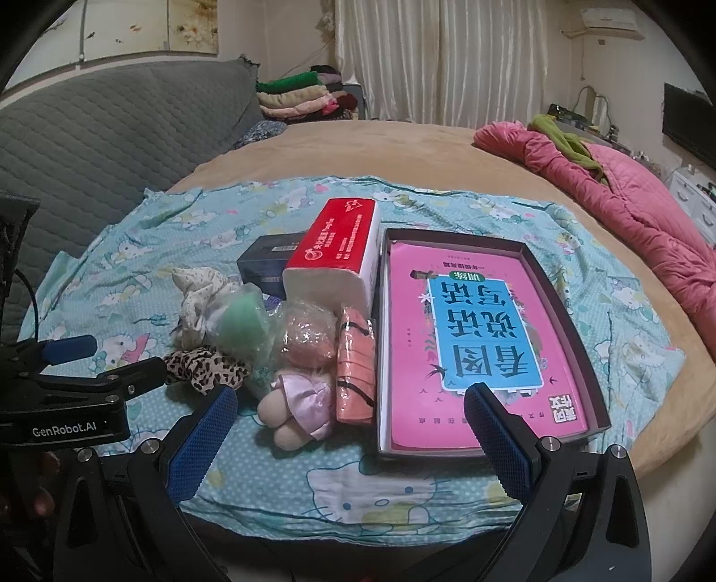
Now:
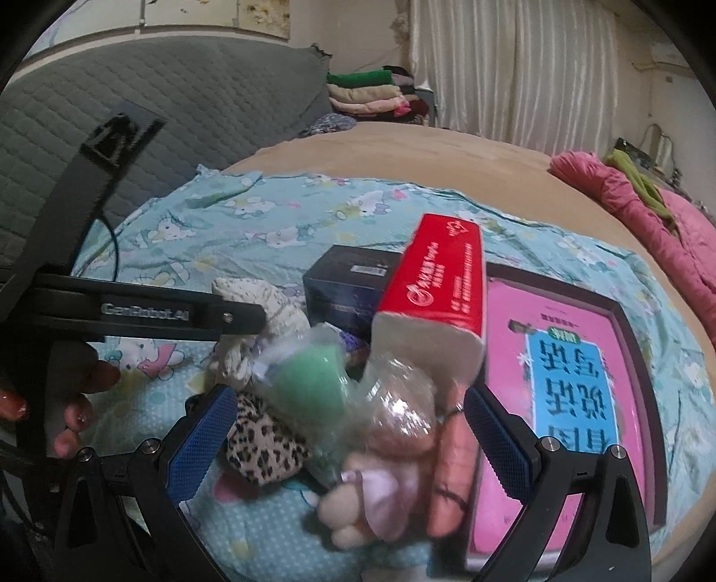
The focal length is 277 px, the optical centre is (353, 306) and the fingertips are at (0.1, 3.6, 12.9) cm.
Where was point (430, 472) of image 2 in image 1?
[335, 373]
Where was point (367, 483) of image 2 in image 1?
[286, 383]
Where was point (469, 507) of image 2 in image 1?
[376, 403]
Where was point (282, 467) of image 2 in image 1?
[229, 384]
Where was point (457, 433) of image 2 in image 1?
[347, 340]
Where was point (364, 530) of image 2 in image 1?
[295, 427]
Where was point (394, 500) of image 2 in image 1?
[311, 397]
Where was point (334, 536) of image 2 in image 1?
[275, 436]
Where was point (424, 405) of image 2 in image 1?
[323, 326]
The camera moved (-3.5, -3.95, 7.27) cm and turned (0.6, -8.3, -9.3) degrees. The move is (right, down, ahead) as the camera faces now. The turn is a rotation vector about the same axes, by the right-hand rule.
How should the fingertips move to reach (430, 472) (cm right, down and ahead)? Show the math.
Match in image 1: (335, 373)
Lens distortion: too large to triangulate
Depth by eye ≈ 13.3 cm
Right of the camera ≈ 4.4 cm
Down from the camera ≈ 9.4 cm
From the fingertips = (right, down, depth) - fingertips = (4.4, 9.4, 13.3) - (0.1, 3.6, 12.9) = (4.3, 5.8, 0.4) cm
Would closing now pinch that exact spot? no
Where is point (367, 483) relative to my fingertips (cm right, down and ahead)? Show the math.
Match in image 1: (286, 383)
Lens distortion: too large to triangulate
Depth by eye ≈ 12.1 cm
Right of the camera ≈ 0.7 cm
Down from the camera ≈ 9.0 cm
From the fingertips = (right, down, depth) - fingertips = (0.7, 9.0, 12.1) - (0.1, 3.6, 12.9) = (0.6, 5.4, -0.8) cm
Would closing now pinch that exact spot? no
